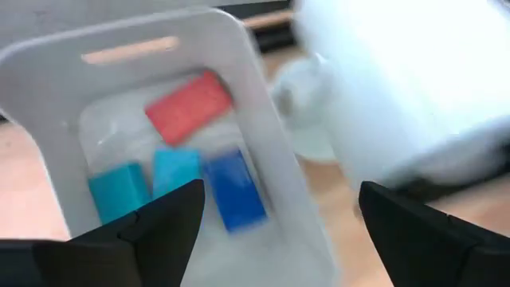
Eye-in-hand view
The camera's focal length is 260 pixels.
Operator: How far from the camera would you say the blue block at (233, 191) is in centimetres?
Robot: approximately 20.9 cm
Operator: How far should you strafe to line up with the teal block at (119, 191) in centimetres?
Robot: 10.7 cm left
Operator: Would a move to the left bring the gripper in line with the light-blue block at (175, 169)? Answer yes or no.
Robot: yes
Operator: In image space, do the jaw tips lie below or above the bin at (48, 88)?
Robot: below
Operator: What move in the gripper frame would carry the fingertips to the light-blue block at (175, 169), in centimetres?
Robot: 7.3 cm left, 2.9 cm down and 8.3 cm forward
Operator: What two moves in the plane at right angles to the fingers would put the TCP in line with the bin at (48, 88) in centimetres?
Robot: 13.7 cm left and 3.6 cm up
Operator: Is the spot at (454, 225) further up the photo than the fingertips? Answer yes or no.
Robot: no
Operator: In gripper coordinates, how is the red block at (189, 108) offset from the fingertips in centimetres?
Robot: 6.4 cm left, 1.4 cm up and 10.5 cm forward
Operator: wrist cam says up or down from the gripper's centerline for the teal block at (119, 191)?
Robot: down
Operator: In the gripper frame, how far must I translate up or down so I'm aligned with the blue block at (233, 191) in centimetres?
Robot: 5.1 cm down
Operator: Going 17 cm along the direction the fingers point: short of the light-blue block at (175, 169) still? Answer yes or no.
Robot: no
